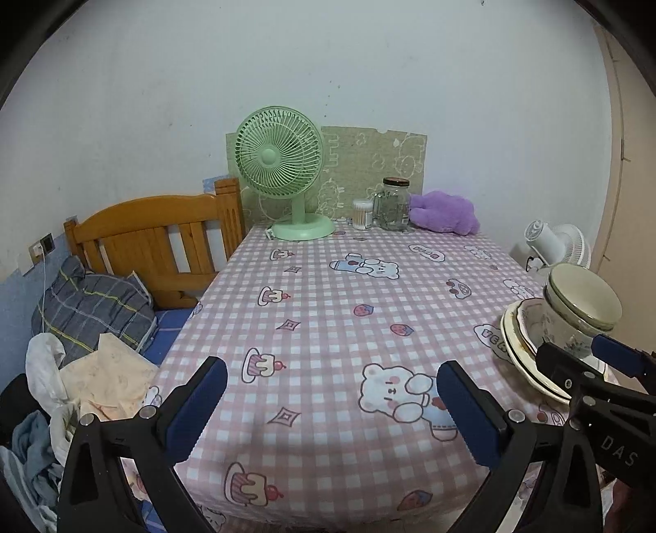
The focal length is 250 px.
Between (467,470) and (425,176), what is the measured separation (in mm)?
744

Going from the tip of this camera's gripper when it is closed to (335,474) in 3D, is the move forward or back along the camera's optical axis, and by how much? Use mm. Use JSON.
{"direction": "forward", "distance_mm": 44}

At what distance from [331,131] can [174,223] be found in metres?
0.578

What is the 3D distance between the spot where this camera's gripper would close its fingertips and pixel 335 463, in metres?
0.133

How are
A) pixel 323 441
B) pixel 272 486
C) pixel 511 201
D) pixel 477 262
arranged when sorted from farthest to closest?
1. pixel 511 201
2. pixel 477 262
3. pixel 323 441
4. pixel 272 486

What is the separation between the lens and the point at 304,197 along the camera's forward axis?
2.031 ft

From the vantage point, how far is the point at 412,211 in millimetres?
676

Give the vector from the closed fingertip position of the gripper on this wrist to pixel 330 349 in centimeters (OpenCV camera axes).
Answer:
(0.0, 4.4, 17.7)

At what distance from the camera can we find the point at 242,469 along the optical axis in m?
0.172

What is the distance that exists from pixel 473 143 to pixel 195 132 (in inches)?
34.01

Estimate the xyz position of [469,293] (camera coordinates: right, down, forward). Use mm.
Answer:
(252, 13, 409)

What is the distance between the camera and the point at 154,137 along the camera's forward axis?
1.850 feet

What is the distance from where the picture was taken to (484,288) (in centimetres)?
42.2

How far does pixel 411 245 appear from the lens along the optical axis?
1.911 ft

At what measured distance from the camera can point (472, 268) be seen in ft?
1.619

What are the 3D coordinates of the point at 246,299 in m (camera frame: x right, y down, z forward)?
(-0.136, 0.021, 0.393)

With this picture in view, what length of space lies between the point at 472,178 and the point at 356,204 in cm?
41.9

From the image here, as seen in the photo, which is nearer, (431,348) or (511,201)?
(431,348)

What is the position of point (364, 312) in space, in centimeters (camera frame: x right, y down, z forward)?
(5.0, 3.8, 36.9)

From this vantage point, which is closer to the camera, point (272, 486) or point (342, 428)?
point (272, 486)

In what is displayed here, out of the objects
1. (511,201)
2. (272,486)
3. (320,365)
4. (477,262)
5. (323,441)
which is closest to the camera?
(272,486)

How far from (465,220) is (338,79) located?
54.7 cm

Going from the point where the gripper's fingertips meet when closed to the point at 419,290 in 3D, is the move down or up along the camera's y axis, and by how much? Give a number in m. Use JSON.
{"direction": "up", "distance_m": 0.027}

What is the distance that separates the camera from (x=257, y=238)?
24.32 inches

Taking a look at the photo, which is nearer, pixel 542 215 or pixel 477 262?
pixel 477 262

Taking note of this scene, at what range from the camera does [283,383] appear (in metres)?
0.263

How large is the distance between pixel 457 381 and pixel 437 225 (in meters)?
0.654
